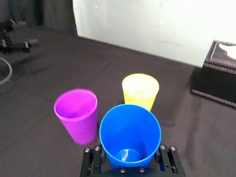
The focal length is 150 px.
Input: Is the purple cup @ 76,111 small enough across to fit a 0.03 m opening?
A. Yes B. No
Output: B.
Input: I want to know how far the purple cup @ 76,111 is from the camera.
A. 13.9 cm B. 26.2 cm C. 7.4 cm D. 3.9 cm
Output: B.
